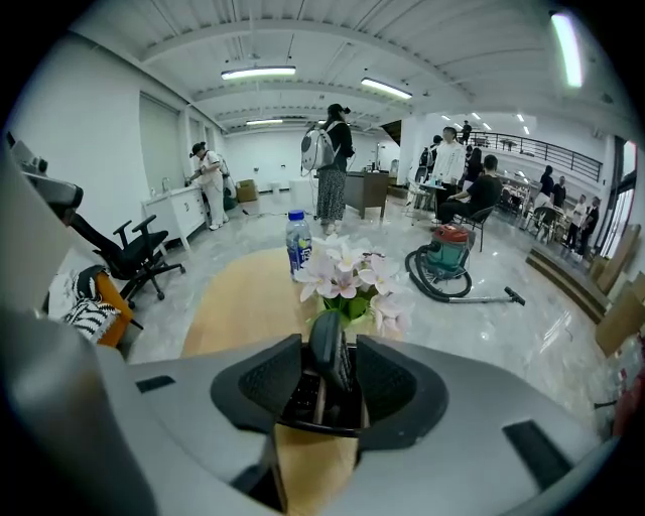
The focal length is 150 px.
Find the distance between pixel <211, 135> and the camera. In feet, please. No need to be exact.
10 feet
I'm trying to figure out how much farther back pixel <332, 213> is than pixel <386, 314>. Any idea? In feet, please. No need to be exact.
5 feet
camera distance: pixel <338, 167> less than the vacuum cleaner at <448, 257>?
no
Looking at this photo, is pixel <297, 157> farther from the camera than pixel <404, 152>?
yes
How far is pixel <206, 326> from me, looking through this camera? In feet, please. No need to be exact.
1 foot
